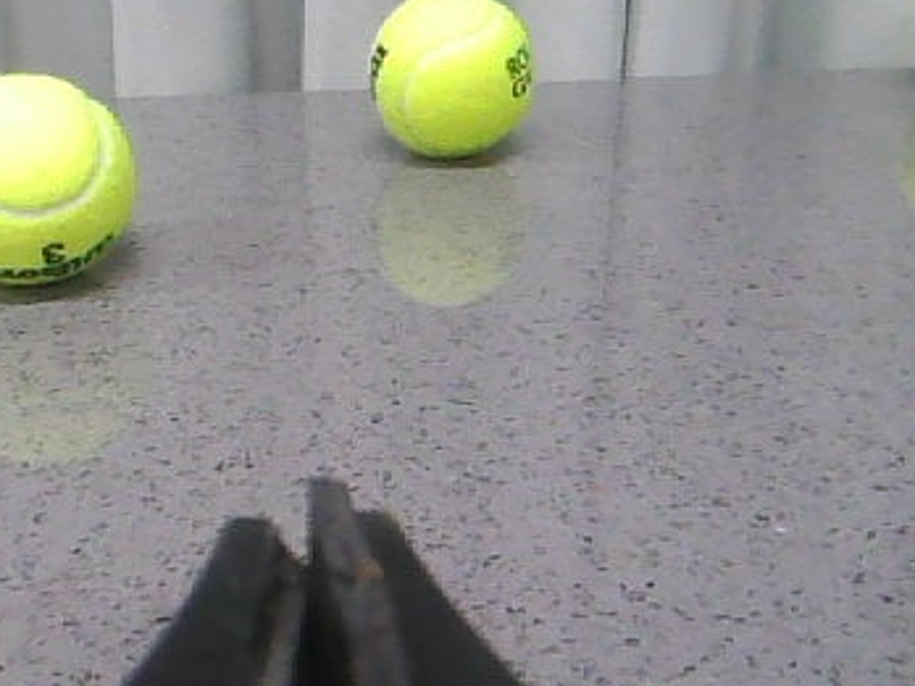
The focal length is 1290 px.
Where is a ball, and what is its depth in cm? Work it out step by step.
Position in the image: (22, 161)
Edge pixels: (24, 74), (24, 285)
Apparent span = 285 - 74 = 211 px
Physical span ~ 6.2 cm
Depth = focal length * physical span / apparent span = 1290 * 6.2 / 211 = 37.9 cm
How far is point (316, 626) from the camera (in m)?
0.11
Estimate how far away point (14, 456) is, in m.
0.30
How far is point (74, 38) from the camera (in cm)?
62.0
